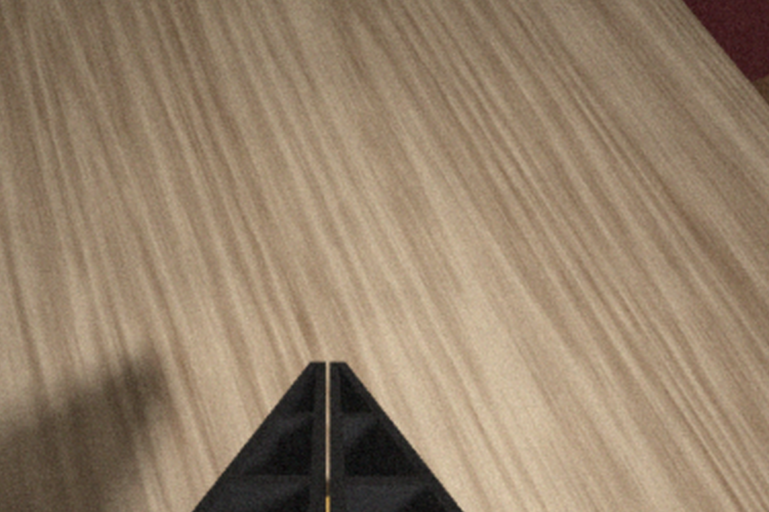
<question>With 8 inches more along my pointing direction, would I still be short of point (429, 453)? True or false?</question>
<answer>false</answer>
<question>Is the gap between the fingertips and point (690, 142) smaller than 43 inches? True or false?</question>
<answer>true</answer>
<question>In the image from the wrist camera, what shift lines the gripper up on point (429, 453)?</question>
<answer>2.4 inches right, 4.9 inches down</answer>
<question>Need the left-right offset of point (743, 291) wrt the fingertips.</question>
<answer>11.2 inches right</answer>
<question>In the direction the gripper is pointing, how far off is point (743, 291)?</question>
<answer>around 10.1 inches</answer>
